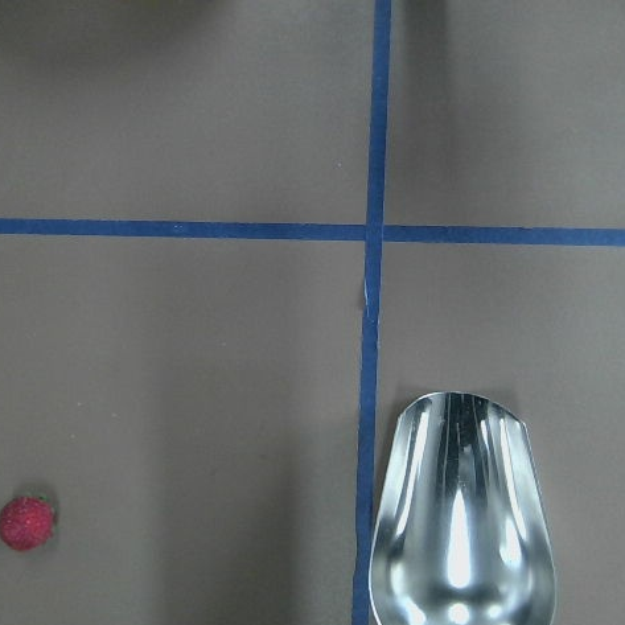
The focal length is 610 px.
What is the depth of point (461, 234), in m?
0.364
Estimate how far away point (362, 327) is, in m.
0.369
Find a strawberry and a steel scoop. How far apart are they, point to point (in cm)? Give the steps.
Strawberry: pixel (24, 522), depth ~ 36.2 cm
Steel scoop: pixel (459, 527), depth ~ 33.9 cm
Offset across the image ~ 25.2 cm
Depth offset = 36.2 - 33.9 = 2.3 cm
Total distance = sqrt(offset across the image**2 + depth offset**2) = sqrt(25.2**2 + 2.3**2) = 25.3 cm
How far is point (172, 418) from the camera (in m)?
0.378
